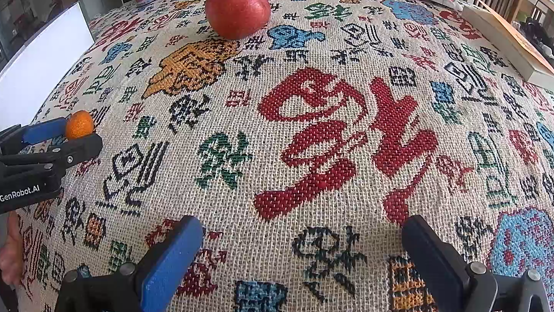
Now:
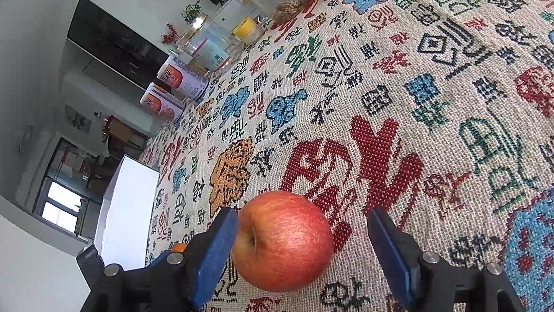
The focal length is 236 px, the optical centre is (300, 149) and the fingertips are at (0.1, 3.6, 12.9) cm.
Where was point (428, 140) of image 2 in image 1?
[444, 128]
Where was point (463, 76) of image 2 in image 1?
[475, 105]
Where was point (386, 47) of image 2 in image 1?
[415, 50]
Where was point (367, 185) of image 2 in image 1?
[380, 136]
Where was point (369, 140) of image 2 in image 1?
[388, 101]
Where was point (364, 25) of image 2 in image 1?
[398, 26]
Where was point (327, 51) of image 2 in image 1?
[358, 22]
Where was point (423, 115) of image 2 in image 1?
[440, 110]
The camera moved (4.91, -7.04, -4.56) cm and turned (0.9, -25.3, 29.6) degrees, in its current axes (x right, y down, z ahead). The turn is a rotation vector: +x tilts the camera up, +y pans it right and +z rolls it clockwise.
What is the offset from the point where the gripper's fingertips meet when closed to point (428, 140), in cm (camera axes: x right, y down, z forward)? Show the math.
Match in image 1: (444, 128)
Lens distortion: too large to triangulate
Depth ≈ 13.7 cm
Right of the camera ≈ 8.2 cm
Down from the camera ≈ -0.6 cm
Offset = (right, down, depth) − fingertips = (8.2, -0.6, 13.7) − (0.1, 3.6, 12.9) = (8.1, -4.2, 0.8) cm
Would closing now pinch that exact spot? no
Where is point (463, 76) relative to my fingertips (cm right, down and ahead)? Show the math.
Match in image 1: (475, 105)
Lens distortion: too large to triangulate
Depth ≈ 13.6 cm
Right of the camera ≈ 11.8 cm
Down from the camera ≈ -5.3 cm
Offset = (right, down, depth) − fingertips = (11.8, -5.3, 13.6) − (0.1, 3.6, 12.9) = (11.7, -8.9, 0.7) cm
Would closing now pinch that exact spot? no
